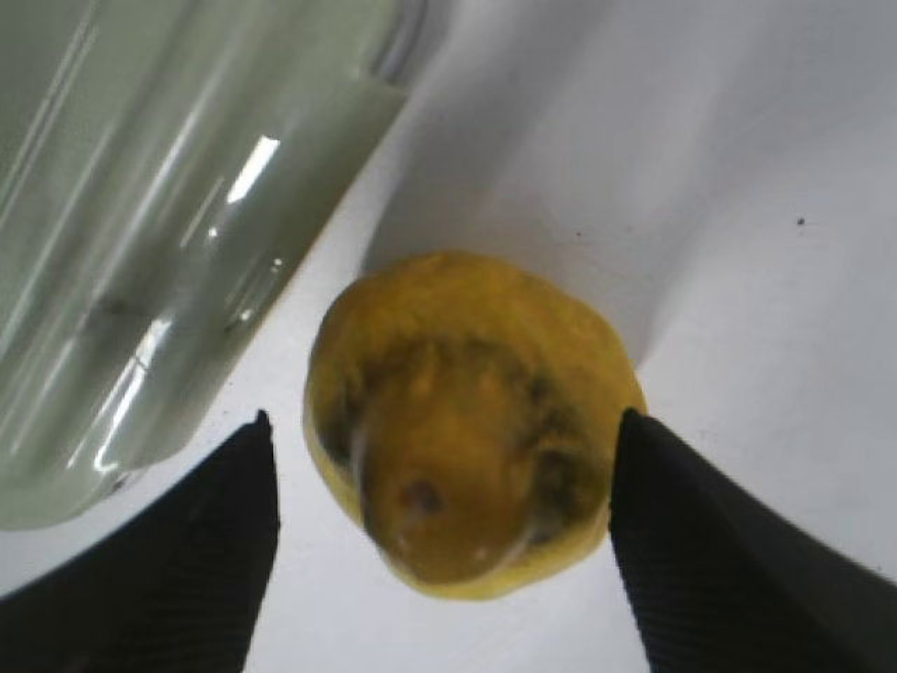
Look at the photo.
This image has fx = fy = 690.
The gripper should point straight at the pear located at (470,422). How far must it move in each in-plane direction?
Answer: right: 0.4 cm, up: 1.1 cm
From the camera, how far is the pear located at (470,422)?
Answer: around 11.1 cm
